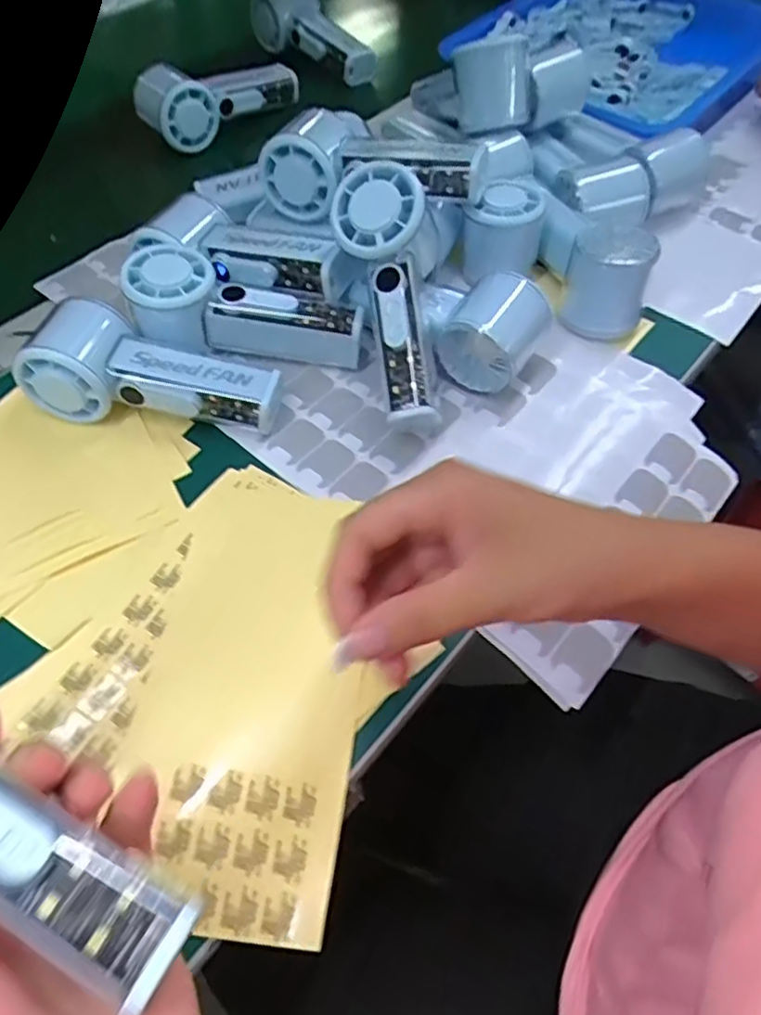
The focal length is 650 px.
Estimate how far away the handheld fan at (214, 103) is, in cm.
62.0
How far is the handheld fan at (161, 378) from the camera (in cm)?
40.5
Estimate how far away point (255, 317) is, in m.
0.408
